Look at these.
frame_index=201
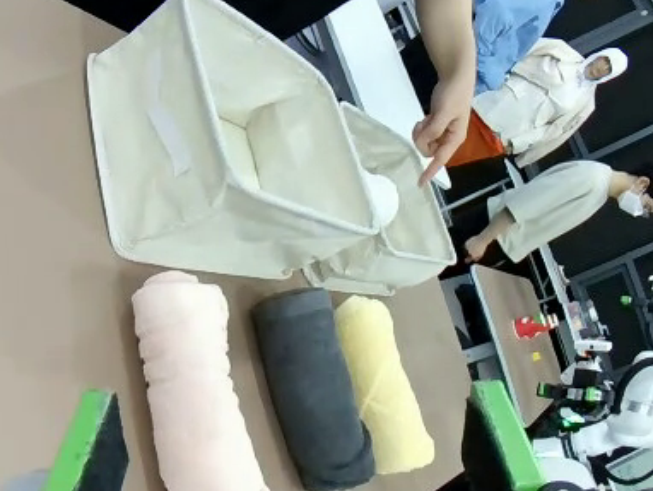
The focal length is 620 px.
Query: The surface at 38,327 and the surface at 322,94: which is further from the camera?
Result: surface at 322,94
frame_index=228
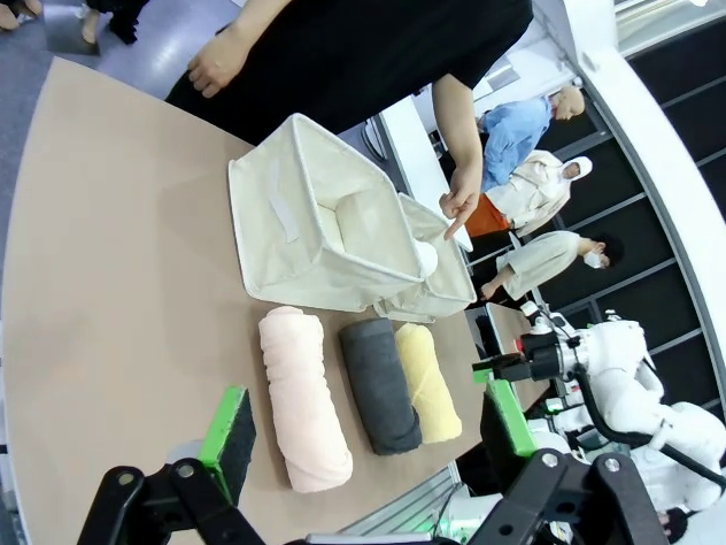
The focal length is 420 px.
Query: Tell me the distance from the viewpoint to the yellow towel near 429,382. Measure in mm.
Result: 716
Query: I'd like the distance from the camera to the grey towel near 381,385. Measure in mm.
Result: 580
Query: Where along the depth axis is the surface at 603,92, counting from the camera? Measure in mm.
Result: 3584
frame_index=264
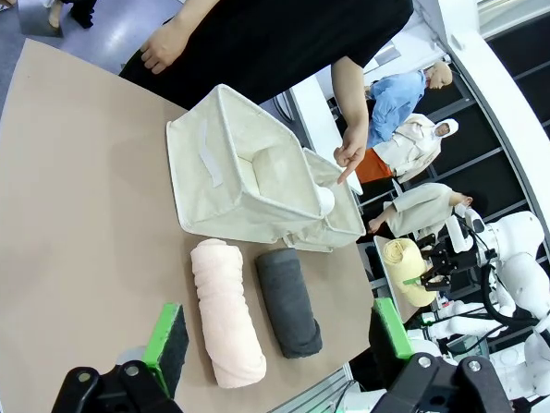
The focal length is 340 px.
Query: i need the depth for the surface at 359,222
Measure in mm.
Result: 971
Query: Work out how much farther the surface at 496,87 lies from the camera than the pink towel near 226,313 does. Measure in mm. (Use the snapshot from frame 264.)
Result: 2985
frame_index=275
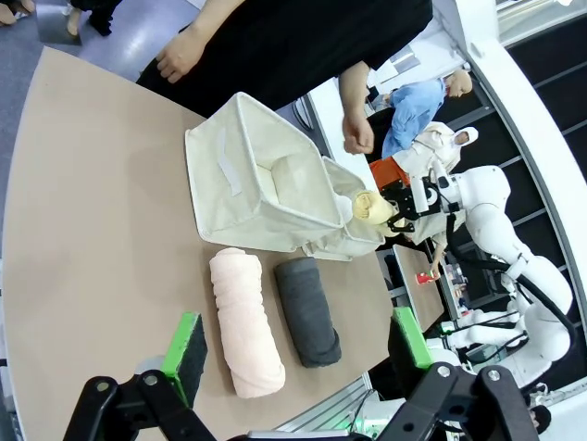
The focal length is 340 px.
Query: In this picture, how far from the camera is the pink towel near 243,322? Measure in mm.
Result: 433
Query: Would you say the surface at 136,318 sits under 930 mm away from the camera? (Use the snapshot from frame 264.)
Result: Yes.
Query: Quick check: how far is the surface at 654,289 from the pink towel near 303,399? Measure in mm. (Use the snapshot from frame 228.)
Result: 4184
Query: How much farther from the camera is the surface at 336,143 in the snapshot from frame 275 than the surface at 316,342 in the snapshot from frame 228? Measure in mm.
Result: 993
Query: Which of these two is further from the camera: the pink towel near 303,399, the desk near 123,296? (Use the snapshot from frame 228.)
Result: pink towel
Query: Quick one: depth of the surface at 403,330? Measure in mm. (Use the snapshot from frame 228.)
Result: 749
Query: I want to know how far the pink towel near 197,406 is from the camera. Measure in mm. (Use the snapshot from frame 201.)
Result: 435
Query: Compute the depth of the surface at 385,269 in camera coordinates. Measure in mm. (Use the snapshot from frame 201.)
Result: 812
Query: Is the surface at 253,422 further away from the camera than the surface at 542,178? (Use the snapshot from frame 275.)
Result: No.
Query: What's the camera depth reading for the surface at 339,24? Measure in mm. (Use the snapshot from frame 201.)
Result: 1464
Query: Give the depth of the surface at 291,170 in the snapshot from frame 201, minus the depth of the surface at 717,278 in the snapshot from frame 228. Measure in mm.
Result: -2140
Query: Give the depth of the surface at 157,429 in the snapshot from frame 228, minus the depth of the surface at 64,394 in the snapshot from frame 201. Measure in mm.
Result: -67
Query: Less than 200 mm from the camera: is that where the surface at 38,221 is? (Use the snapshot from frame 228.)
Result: No.
